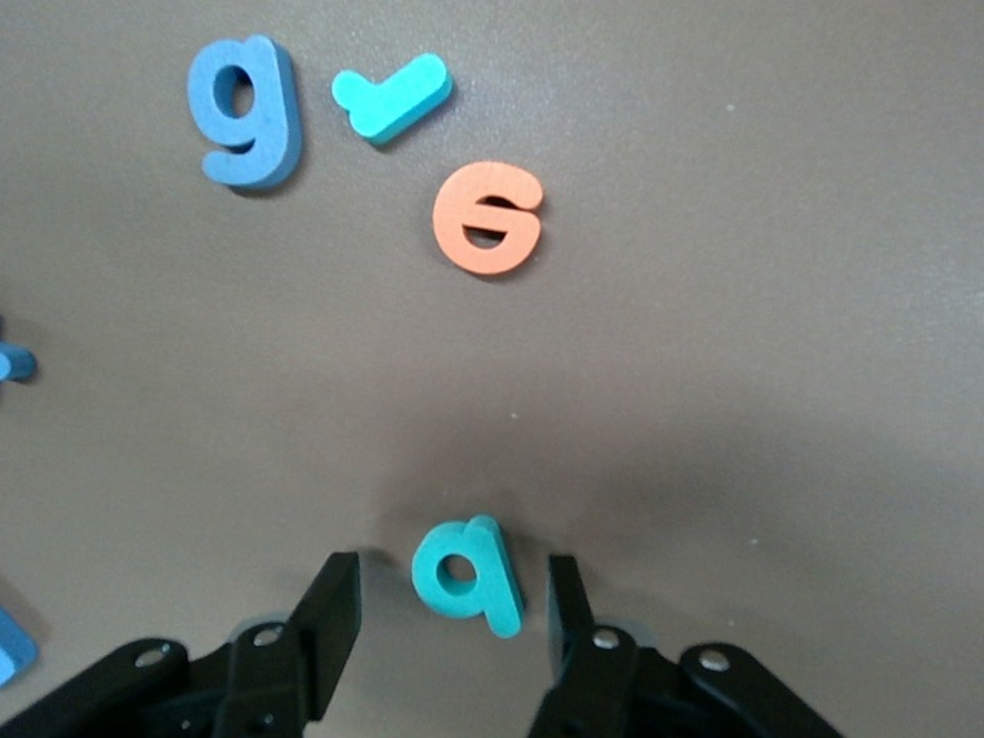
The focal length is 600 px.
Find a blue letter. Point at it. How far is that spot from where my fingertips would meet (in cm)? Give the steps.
Where the fingertips would meet: at (456, 588), depth ~ 16.4 cm
Blue letter: at (262, 139), depth ~ 14.1 cm
Forward = object depth - fingertip depth = 14.1 - 16.4 = -2.3 cm
Right of the fingertips ~ -4.5 cm
Down from the fingertips ~ -11.5 cm
Total distance = sqrt(forward**2 + right**2 + down**2) = sqrt((-2.3)**2 + (-4.5)**2 + (-11.5)**2) = 12.6 cm
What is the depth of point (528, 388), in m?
0.152
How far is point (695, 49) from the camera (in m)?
0.136
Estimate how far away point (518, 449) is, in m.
0.155
